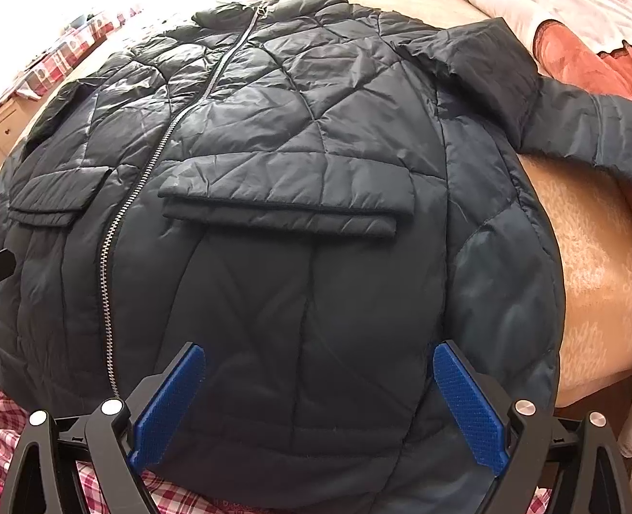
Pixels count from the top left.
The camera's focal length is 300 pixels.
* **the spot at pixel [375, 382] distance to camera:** 12.3 cm
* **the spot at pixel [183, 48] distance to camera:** 29.3 cm
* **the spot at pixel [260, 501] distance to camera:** 11.5 cm
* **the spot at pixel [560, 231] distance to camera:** 16.8 cm
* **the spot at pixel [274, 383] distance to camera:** 12.5 cm
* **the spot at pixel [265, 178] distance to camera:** 14.8 cm
